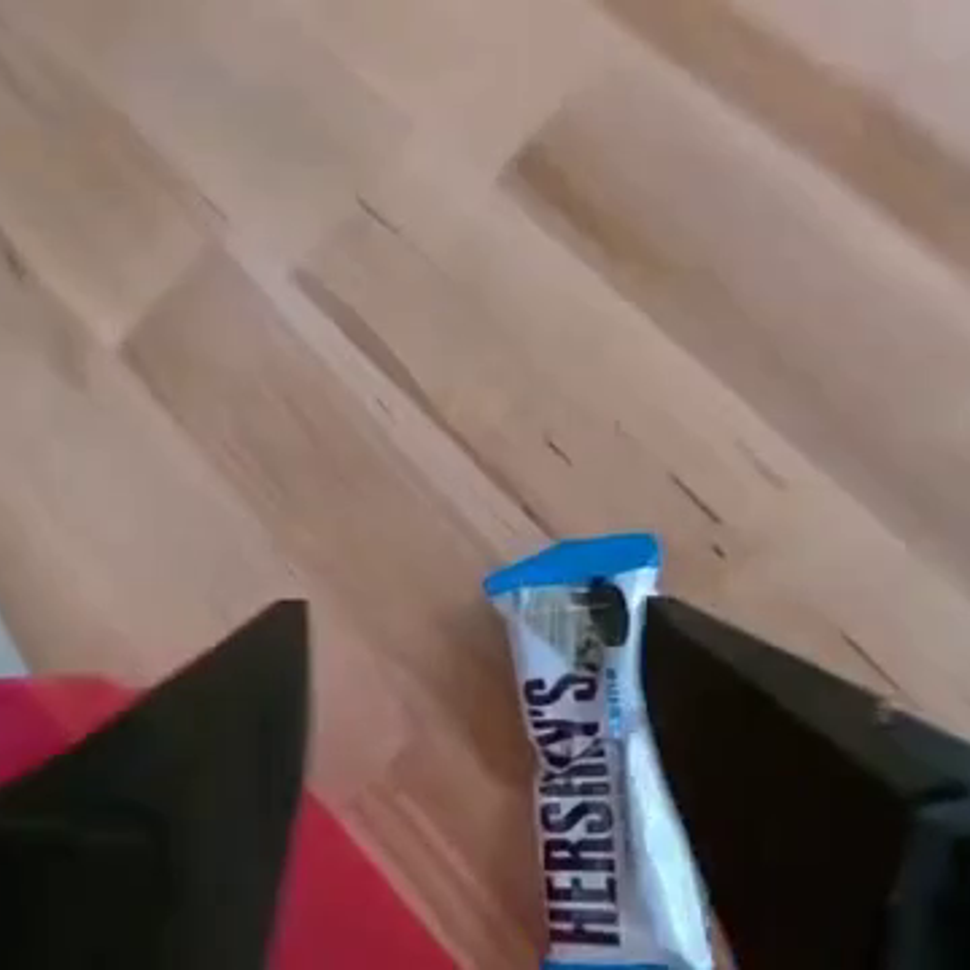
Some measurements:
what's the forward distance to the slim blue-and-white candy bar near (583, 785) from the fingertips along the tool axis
1.4 in more.

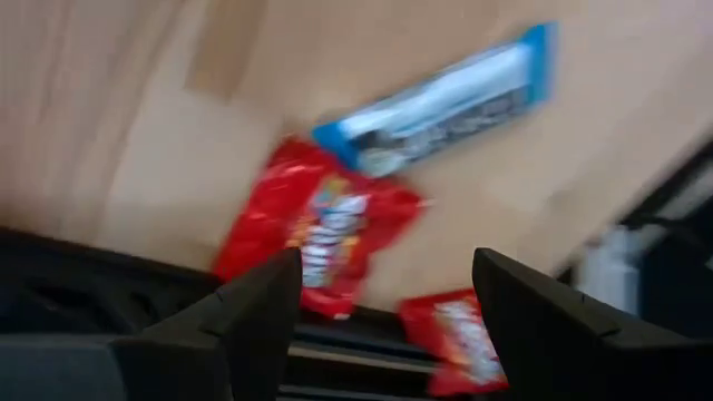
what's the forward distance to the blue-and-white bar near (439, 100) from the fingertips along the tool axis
1.6 in more.

